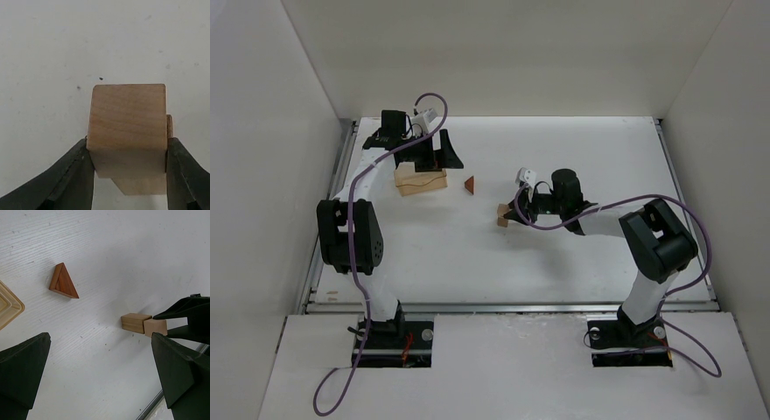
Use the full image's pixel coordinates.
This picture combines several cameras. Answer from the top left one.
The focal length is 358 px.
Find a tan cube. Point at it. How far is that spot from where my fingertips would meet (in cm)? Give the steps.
Where the fingertips would meet: pixel (130, 147), depth ≈ 14.9 cm
Tan cube: pixel (127, 118), depth ≈ 13.4 cm
Ahead = object depth - fingertip depth = 13.4 - 14.9 = -1.5 cm
Right of the fingertips ≈ -0.1 cm
Down from the fingertips ≈ -1.3 cm
Distance = √(ahead² + right² + down²) = √((-1.5)² + (-0.1)² + (-1.3)²) = 2.0 cm
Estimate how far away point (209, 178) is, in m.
0.098
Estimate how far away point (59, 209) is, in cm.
8.6
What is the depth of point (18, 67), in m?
0.254
